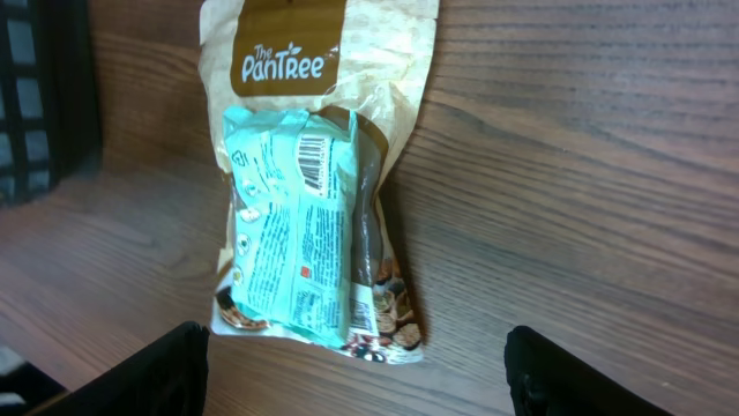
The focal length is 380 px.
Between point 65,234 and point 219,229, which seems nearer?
point 219,229

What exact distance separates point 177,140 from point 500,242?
0.804 ft

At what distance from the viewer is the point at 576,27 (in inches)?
6.75

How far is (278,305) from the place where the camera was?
20.3cm

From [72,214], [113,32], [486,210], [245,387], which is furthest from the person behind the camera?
[72,214]

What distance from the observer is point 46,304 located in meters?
0.433

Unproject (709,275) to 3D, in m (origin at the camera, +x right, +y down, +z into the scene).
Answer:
(0.161, 0.032, 0.173)

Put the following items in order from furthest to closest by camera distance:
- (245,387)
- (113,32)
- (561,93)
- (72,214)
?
(72,214), (245,387), (113,32), (561,93)

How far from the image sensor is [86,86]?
30.0 cm

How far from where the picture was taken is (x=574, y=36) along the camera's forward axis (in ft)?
0.566

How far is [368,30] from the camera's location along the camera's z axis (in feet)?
0.588

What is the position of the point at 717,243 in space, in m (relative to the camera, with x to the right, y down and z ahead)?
(0.160, 0.017, 0.169)

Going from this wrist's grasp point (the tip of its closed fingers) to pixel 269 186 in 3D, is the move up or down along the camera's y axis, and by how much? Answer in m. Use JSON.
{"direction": "up", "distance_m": 0.046}

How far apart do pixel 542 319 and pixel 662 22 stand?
0.153 meters

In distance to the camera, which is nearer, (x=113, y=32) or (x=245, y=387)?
(x=113, y=32)

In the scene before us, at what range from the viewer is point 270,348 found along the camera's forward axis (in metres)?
0.301

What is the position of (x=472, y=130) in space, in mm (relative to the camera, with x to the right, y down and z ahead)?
(57, -41, 200)

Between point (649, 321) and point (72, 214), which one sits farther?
point (72, 214)

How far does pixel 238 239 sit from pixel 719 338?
24.7 centimetres

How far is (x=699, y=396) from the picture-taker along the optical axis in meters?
0.187

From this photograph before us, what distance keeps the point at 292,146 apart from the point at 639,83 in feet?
0.527

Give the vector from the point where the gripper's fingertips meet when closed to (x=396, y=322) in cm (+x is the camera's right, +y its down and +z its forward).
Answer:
(1.8, 3.2, 12.0)

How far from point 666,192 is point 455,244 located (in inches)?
4.07

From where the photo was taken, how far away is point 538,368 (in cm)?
7.8

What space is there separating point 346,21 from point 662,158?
0.161m

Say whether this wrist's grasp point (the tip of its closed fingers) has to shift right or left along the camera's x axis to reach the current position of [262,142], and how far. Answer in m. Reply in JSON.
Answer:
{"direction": "left", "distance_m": 0.052}

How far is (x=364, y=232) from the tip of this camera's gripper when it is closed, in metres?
0.100
